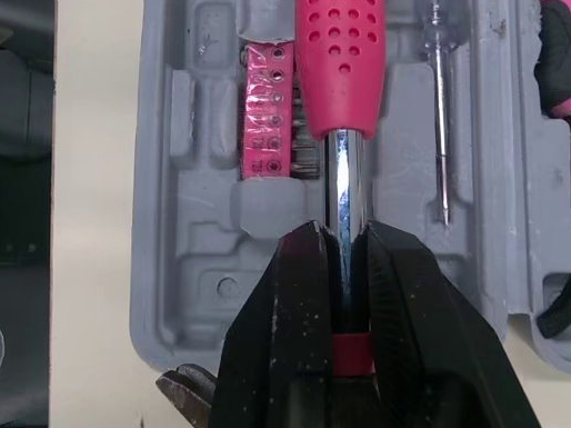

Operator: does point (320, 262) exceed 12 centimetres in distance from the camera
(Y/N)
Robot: N
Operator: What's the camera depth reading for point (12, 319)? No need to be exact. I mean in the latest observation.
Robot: 26 centimetres
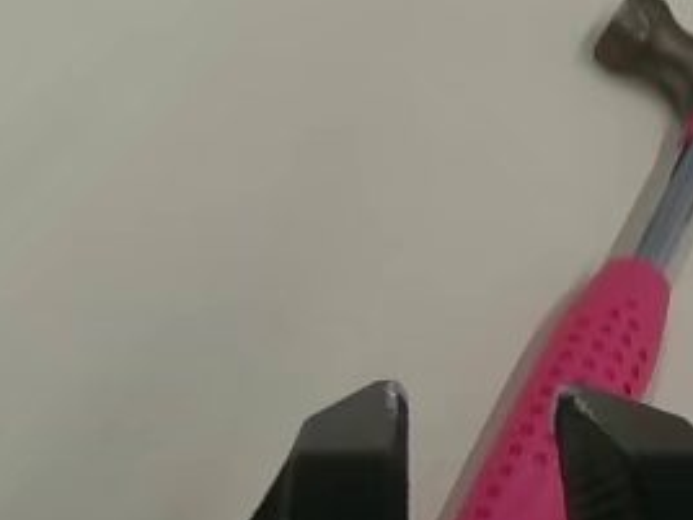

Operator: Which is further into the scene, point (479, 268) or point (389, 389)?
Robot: point (479, 268)
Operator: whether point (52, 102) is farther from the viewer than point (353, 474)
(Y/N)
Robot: Y
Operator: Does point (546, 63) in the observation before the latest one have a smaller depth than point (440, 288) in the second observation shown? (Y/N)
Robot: Y
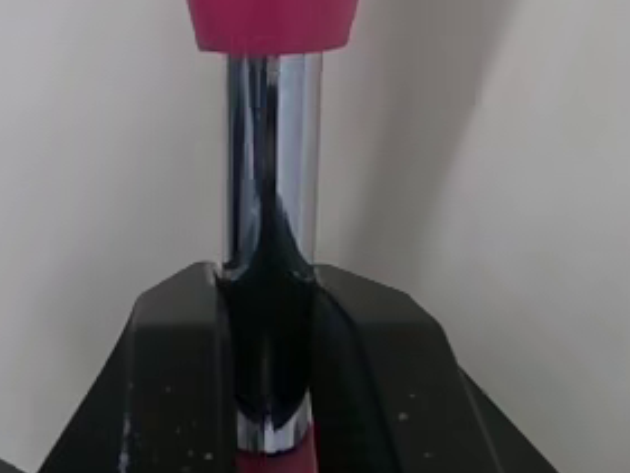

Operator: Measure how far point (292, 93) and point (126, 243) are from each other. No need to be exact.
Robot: 4 centimetres
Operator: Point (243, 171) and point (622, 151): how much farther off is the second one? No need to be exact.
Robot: 2 centimetres
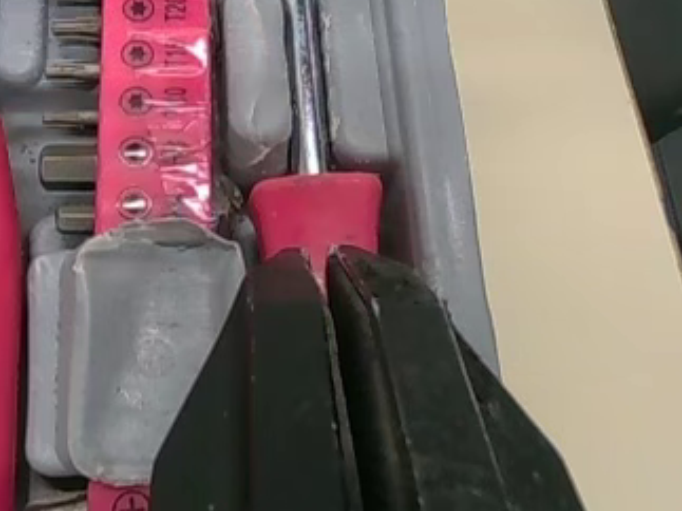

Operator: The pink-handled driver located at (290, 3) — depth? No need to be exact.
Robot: 13 centimetres
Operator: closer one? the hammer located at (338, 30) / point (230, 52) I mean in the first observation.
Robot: the hammer located at (338, 30)
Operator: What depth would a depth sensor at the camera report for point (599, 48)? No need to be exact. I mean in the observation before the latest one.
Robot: 11 centimetres
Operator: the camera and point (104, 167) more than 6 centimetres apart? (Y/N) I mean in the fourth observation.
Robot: Y
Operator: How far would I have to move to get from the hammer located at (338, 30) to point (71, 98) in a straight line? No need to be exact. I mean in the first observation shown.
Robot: 11 centimetres
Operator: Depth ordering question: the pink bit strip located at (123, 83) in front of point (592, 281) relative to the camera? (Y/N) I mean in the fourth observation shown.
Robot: Y
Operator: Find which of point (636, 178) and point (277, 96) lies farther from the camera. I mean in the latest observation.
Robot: point (636, 178)
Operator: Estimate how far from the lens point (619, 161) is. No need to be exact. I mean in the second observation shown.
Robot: 23 centimetres
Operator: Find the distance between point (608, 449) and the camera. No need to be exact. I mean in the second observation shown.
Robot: 8 centimetres
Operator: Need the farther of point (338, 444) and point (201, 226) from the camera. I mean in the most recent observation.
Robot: point (201, 226)
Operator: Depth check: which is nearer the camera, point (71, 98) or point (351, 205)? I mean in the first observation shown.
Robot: point (351, 205)
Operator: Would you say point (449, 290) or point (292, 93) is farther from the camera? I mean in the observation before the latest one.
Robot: point (449, 290)
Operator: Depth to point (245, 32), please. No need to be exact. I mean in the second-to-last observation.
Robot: 9 centimetres
